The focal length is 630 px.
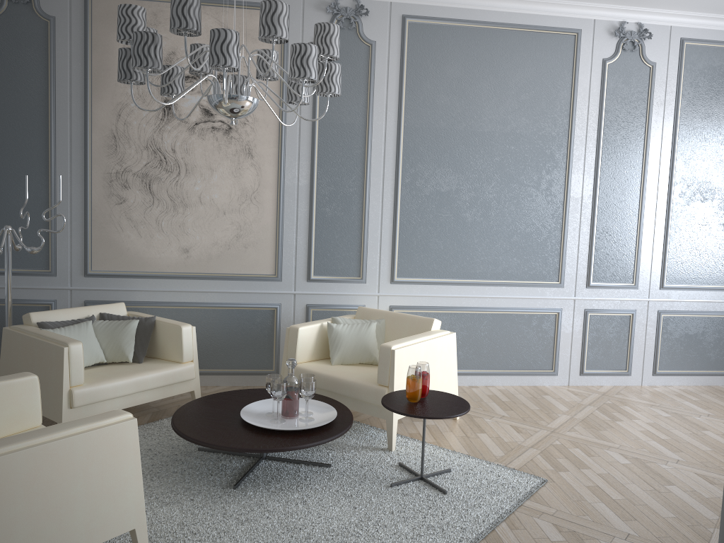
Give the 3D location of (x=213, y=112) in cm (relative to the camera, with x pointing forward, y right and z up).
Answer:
(416, -99, 98)

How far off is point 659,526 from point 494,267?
2.19 meters

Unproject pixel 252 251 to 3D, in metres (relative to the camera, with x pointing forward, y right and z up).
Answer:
(4.28, -0.74, 0.06)

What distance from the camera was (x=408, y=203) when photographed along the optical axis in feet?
14.4

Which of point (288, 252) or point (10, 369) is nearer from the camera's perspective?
point (10, 369)

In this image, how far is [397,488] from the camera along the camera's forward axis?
2850mm

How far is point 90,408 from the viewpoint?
3.16 meters

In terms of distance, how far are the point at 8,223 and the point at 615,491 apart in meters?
3.88

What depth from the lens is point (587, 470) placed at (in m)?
3.16

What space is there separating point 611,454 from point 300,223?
238 centimetres

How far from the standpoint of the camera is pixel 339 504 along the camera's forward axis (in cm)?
268

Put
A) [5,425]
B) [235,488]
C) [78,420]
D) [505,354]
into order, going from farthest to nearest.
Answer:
[505,354] > [235,488] > [5,425] > [78,420]

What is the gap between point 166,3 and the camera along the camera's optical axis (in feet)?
13.3

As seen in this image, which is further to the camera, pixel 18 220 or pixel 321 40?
pixel 18 220

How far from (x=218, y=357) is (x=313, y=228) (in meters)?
1.10

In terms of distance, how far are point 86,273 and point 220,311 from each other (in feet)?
2.95

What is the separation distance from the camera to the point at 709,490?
2990 millimetres

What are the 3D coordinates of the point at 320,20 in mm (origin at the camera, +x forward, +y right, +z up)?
(4190, -276, 1607)

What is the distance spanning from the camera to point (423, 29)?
14.1 feet

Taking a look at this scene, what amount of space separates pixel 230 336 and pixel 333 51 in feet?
7.52

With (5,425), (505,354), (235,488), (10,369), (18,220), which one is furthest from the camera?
(505,354)

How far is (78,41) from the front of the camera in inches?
158

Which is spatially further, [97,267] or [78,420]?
[97,267]
